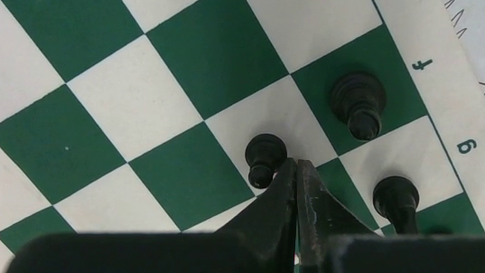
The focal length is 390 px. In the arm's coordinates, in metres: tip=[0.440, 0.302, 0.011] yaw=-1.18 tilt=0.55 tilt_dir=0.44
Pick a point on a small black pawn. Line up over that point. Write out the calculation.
Small black pawn: pixel (266, 148)
Where the gripper would land: (299, 164)
Gap right in the image ≈ -0.012 m
Gap up in the image ≈ 0.008 m
Image right, in the arm's axes = (cos(yaw), sin(yaw)) = (cos(-1.18), sin(-1.18)) = (0.381, -0.925)
Image up, in the arm's axes = (-sin(yaw), cos(yaw)) = (0.925, 0.381)
Move = gap right * image right + gap up * image up = -0.012 * (0.381, -0.925) + 0.008 * (0.925, 0.381) = (0.003, 0.014) m
Target = tip + move = (0.440, 0.302) + (0.003, 0.014) = (0.443, 0.316) m
Length of the move = sqrt(0.003^2 + 0.014^2) = 0.014 m
Lined up already (within 0.02 m)? 0.014 < 0.02, so yes
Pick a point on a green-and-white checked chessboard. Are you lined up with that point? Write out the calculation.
Green-and-white checked chessboard: pixel (144, 28)
Where the gripper would land: (299, 164)
Gap right in the image ≈ -0.053 m
Gap up in the image ≈ 0.052 m
Image right, in the arm's axes = (cos(yaw), sin(yaw)) = (cos(-1.18), sin(-1.18)) = (0.381, -0.925)
Image up, in the arm's axes = (-sin(yaw), cos(yaw)) = (0.925, 0.381)
Move = gap right * image right + gap up * image up = -0.053 * (0.381, -0.925) + 0.052 * (0.925, 0.381) = (0.028, 0.069) m
Target = tip + move = (0.440, 0.302) + (0.028, 0.069) = (0.468, 0.371) m
Length of the move = sqrt(0.028^2 + 0.069^2) = 0.074 m
Lined up (within 0.02 m)? 0.074 >= 0.02, so no
